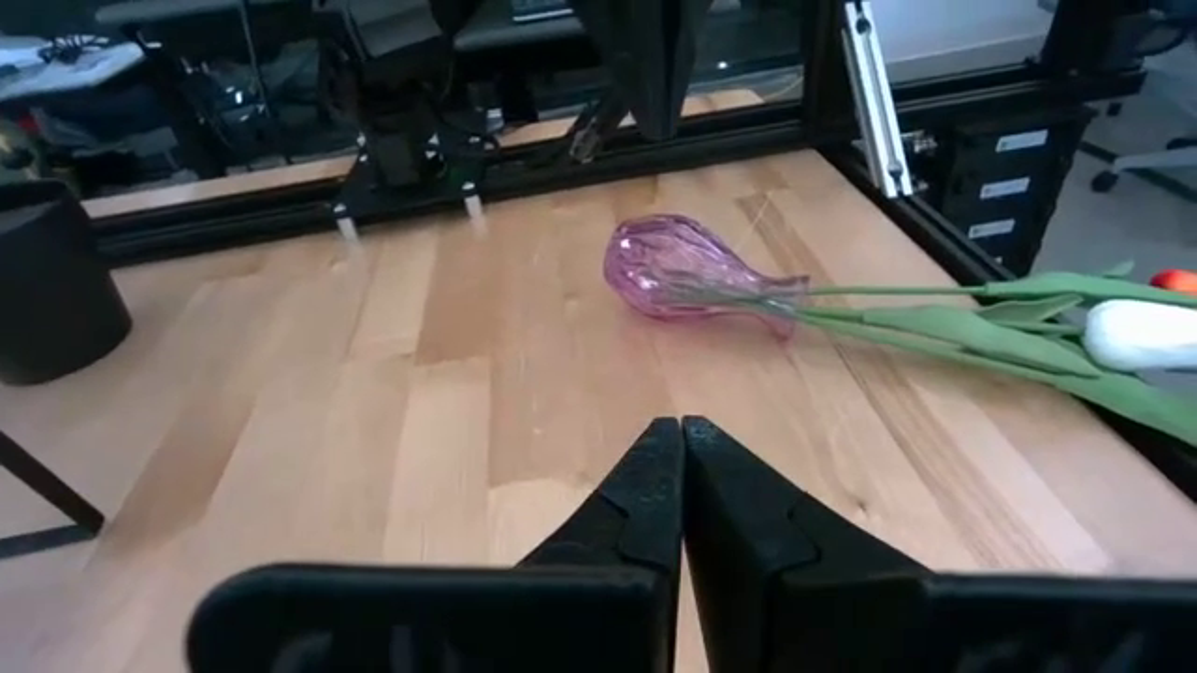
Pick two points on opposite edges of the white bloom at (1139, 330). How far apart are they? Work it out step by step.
Actual size ≈ 3.3 cm
Endpoints: (1139, 301), (1139, 371)
Size in the image = 371 − 301 = 70 px
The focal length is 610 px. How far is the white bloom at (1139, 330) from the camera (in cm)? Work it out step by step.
Distance from the camera = focal length × actual size ÷ size in the image = 610 × 3.3 ÷ 70 = 28.8 cm
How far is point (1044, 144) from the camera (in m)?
0.537
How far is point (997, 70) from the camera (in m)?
0.555
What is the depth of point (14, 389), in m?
0.395
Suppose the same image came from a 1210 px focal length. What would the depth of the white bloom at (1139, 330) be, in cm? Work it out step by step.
Distance from the camera = focal length × actual size ÷ size in the image = 1210 × 3.3 ÷ 70 = 57.0 cm
